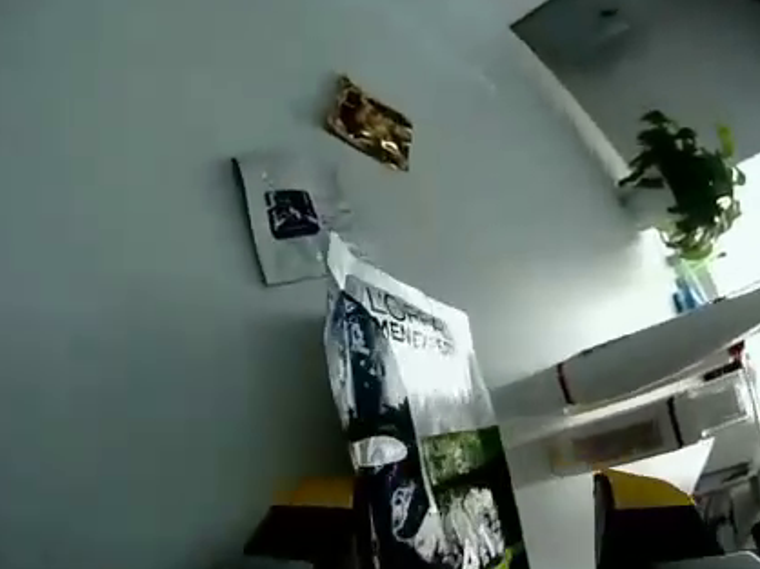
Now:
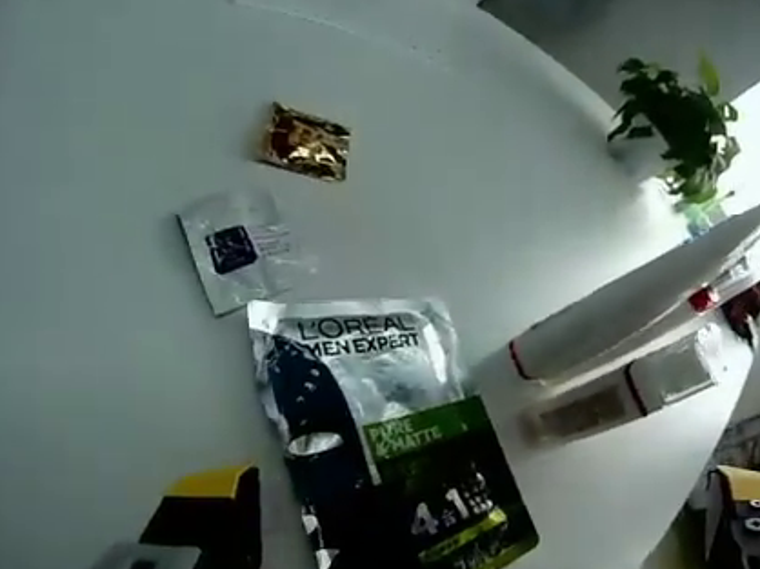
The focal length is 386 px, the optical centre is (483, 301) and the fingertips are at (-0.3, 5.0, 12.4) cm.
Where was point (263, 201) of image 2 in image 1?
[327, 173]
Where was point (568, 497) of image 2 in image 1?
[577, 527]
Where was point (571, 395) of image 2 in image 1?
[608, 423]
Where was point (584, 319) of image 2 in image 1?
[637, 351]
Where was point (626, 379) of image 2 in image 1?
[669, 411]
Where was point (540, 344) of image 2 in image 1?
[592, 370]
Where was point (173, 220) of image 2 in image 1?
[230, 165]
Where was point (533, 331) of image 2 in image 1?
[584, 357]
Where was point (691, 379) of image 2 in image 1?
[728, 416]
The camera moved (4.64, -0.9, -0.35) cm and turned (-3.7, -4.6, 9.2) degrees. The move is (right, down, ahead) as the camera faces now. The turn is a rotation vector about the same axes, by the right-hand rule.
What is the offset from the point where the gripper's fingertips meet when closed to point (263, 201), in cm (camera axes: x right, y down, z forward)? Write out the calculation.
Same point in image 1: (327, 173)
Lens distortion: too large to triangulate
Estimated depth ≈ 18.4 cm
Right of the camera ≈ -12.2 cm
Down from the camera ≈ -5.5 cm
From the fingertips = (right, down, depth) - fingertips = (-12.2, -5.5, 18.4) - (-0.3, 5.0, 12.4) = (-11.9, -10.5, 6.0) cm
Is that point where the fingertips would close? no
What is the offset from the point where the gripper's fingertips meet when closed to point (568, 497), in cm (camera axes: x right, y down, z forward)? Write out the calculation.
Same point in image 1: (577, 527)
Lens distortion: too large to triangulate
Estimated depth ≈ 22.9 cm
Right of the camera ≈ 5.6 cm
Down from the camera ≈ 13.1 cm
From the fingertips = (right, down, depth) - fingertips = (5.6, 13.1, 22.9) - (-0.3, 5.0, 12.4) = (5.9, 8.1, 10.5) cm
Is that point where the fingertips would close? no
